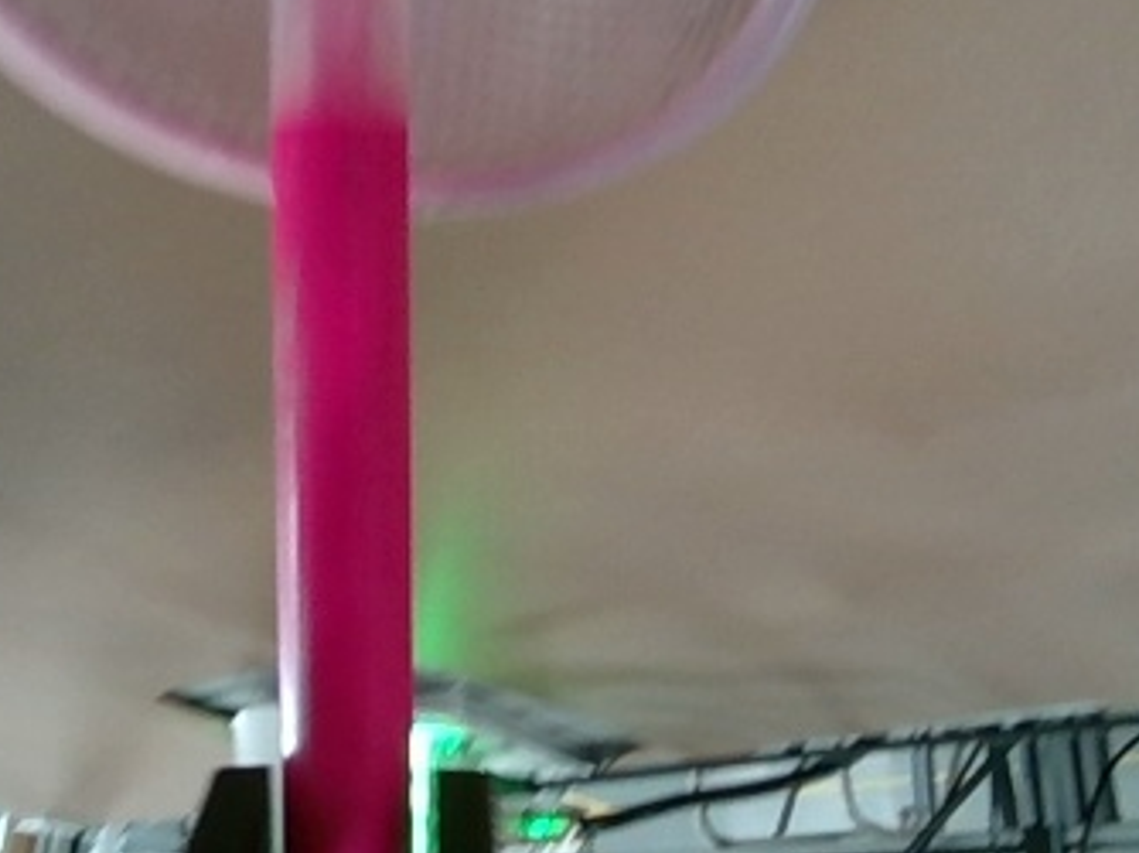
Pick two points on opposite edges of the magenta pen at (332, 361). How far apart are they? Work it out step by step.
Physical size ≈ 1.5 cm
Edges: (275, 362), (412, 360)
Apparent size = √((412 - 275)² + (362 - 360)²) = 137 px
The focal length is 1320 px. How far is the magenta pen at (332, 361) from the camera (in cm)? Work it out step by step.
Distance from the camera = focal length × physical size / apparent size = 1320 × 1.5 / 137 = 14.5 cm
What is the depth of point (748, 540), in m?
0.495
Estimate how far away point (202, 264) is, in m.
0.357
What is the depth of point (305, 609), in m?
0.145
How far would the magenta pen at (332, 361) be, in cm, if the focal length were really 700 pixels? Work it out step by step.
Distance from the camera = focal length × physical size / apparent size = 700 × 1.5 / 137 = 7.7 cm
